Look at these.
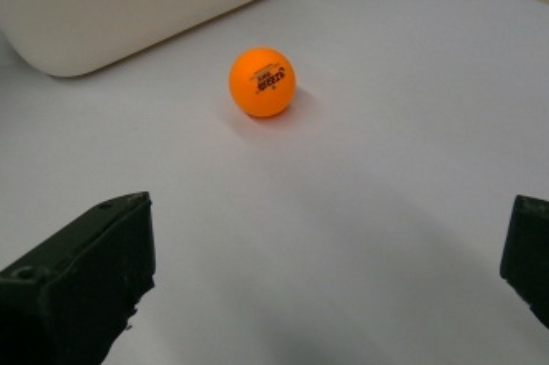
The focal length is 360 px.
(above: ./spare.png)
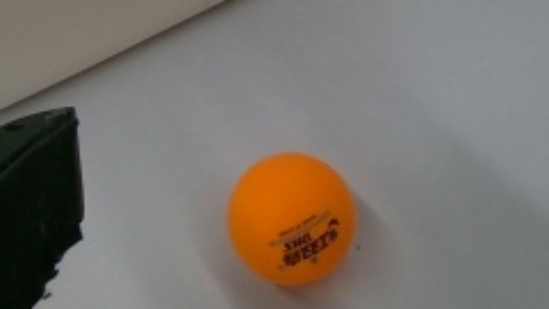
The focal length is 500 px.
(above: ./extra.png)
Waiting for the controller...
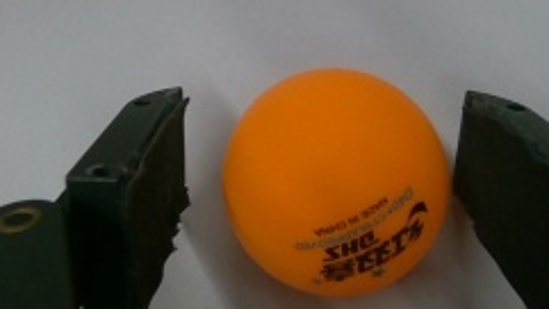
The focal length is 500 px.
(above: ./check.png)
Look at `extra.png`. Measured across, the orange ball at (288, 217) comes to 0.038 m.
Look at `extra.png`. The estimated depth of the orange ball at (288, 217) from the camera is 0.138 m.
